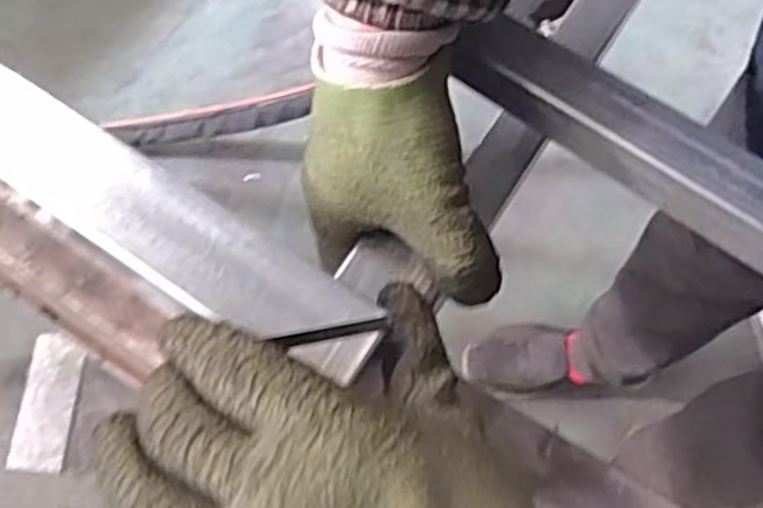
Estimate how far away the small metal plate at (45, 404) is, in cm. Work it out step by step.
Endpoints: (60, 334), (28, 473)
Physical size ≈ 21.3 cm
Size in the image = √((60 − 28)² + (473 − 334)²) = 143 px
Focal length ≈ 790 px
Distance = focal length × physical size ÷ size in the image = 790 × 21.3 ÷ 143 = 117.7 cm
